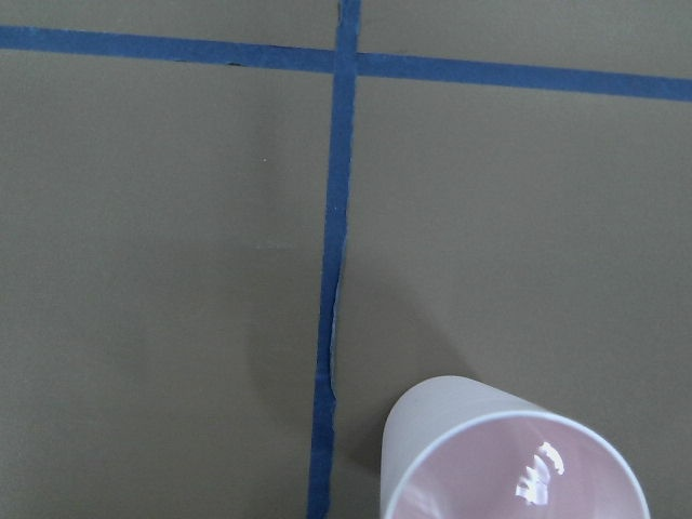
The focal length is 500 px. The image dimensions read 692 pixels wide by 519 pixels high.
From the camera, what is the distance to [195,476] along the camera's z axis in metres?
0.219

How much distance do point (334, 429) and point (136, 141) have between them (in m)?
0.151

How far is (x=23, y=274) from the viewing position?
0.702 feet

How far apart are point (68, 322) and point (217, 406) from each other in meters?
0.073

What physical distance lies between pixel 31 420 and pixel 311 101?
18.3 cm

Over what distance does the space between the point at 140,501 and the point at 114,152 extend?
151 millimetres

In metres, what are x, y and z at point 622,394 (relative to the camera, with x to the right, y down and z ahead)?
(0.124, 0.059, 0.225)

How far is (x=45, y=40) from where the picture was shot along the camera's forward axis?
0.212 meters

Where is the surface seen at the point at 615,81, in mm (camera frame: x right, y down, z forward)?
(119, -80, 222)

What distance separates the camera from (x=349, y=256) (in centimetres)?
21.9

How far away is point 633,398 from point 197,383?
7.62 inches

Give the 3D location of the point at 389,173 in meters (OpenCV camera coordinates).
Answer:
(0.019, -0.039, 0.219)

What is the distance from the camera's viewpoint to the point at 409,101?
0.717ft

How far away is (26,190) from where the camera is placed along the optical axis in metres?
0.213

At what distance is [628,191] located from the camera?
0.223m

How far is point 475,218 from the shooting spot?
0.221 meters

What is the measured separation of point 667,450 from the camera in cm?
22.7

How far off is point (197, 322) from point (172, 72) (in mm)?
107
